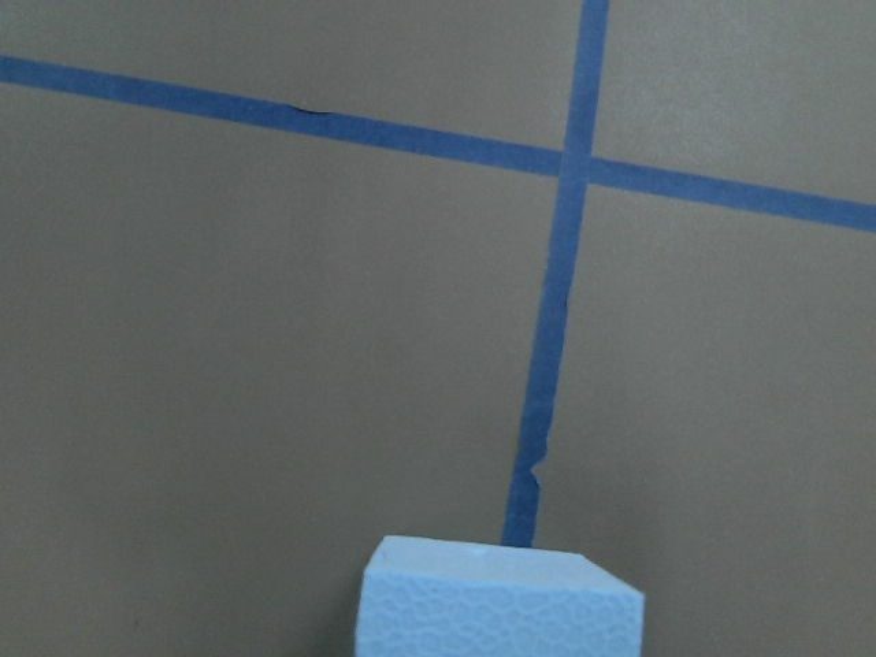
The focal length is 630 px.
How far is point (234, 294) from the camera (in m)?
0.215
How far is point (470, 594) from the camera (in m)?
0.145
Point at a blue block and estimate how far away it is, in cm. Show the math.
Position in the image: (445, 598)
Edge pixels: (362, 596), (642, 596)
Apparent size = 642 - 362 = 280 px
Real size: about 6.5 cm
Distance = focal length * real size / apparent size = 630 * 6.5 / 280 = 14.6 cm
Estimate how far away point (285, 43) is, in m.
0.233
